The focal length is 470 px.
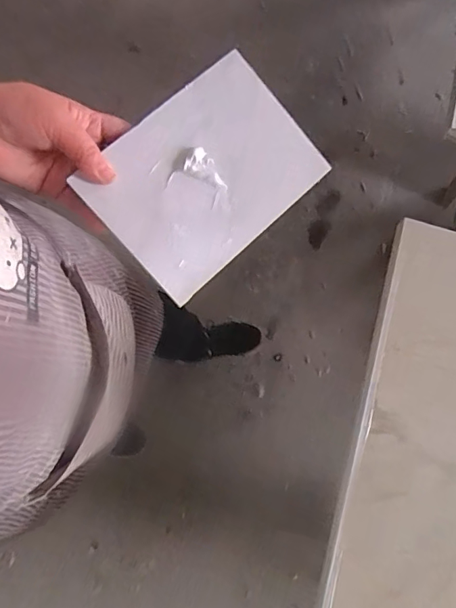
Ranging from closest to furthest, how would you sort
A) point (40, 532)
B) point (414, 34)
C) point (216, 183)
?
point (216, 183), point (40, 532), point (414, 34)

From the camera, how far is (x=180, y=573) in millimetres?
1152

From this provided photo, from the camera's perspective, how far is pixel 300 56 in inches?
69.29

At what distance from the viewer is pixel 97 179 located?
371 mm

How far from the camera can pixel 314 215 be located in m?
1.42

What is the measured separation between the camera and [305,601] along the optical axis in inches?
43.47

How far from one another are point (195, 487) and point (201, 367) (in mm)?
316

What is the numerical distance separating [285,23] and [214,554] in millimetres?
1792

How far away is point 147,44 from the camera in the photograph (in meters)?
1.68

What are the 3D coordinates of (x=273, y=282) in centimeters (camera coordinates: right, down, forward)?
(13.5, -6.3, 138.8)

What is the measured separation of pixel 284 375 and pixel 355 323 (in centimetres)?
25.4

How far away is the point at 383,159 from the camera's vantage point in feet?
4.75

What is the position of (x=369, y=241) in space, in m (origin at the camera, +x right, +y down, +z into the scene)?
(0.423, -0.187, 1.396)

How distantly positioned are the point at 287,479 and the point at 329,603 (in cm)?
86.8

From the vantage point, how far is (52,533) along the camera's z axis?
1.16 m

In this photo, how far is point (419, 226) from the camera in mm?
474

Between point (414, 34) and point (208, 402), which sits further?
point (414, 34)

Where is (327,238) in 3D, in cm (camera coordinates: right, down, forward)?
(30.1, -19.8, 142.3)

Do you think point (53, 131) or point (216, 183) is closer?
point (53, 131)

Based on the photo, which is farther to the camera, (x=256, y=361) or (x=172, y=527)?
(x=256, y=361)

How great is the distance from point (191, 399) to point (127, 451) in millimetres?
222

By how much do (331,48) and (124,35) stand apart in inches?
29.94

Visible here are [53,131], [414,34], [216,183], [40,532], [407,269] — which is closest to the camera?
[53,131]
